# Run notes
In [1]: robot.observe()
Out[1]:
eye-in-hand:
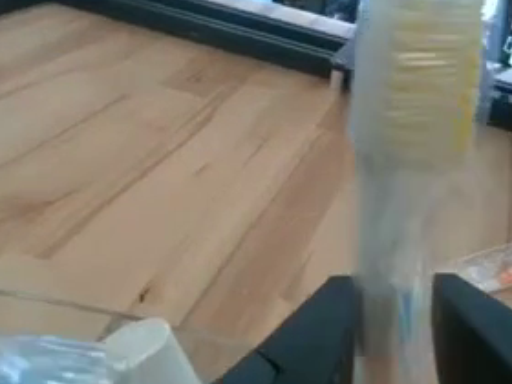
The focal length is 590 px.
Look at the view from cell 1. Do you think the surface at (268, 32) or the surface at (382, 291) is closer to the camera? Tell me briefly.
The closer one is the surface at (382, 291).

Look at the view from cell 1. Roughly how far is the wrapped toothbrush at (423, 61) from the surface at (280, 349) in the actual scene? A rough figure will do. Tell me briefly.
Estimated: 5 centimeters.

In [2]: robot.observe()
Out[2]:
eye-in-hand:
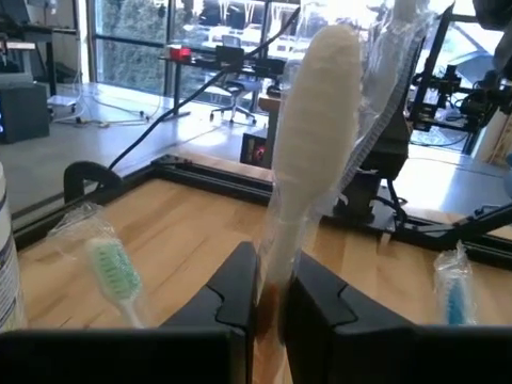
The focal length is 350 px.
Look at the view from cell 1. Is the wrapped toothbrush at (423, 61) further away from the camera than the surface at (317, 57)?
no

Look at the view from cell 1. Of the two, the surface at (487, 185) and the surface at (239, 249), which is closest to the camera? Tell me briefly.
The surface at (239, 249) is nearer.

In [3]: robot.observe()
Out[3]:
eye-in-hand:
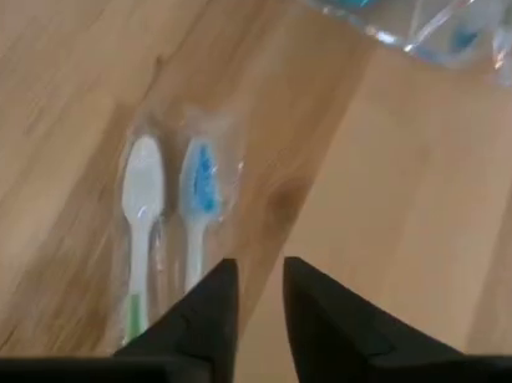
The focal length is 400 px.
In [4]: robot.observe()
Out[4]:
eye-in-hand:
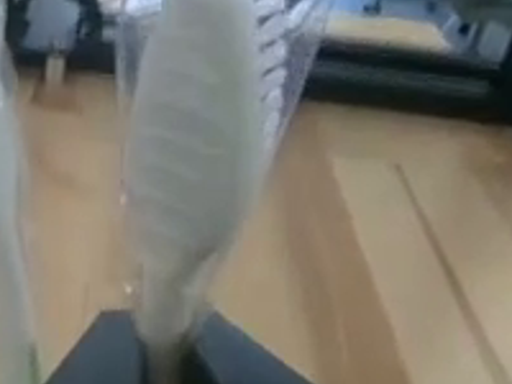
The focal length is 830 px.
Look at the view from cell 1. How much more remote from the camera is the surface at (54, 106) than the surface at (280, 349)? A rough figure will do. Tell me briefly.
The gap is 37 centimeters.

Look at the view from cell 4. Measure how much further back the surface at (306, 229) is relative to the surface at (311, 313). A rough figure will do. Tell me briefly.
Roughly 6 centimeters farther from the camera.

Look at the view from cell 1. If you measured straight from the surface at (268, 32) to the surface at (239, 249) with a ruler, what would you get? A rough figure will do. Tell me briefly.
35 centimeters or so.

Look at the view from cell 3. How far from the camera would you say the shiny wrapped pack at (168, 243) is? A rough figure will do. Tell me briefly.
That's 15 centimeters.

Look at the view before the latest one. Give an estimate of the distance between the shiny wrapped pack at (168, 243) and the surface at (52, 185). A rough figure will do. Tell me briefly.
I get 5 centimeters.

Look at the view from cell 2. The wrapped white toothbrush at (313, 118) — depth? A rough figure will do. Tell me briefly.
Approximately 8 centimeters.

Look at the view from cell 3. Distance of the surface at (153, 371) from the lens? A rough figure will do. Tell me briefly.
I'd estimate 3 centimeters.

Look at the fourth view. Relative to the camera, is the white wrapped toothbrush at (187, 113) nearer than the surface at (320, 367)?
yes

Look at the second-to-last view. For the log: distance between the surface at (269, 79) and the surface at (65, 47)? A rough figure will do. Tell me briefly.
8 centimeters

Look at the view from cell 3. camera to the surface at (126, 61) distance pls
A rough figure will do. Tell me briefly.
Looks like 16 centimeters.

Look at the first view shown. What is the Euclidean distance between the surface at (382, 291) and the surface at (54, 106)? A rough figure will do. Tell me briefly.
It comes to 39 centimeters.

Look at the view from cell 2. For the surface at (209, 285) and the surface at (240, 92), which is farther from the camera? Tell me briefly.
Farther: the surface at (240, 92)

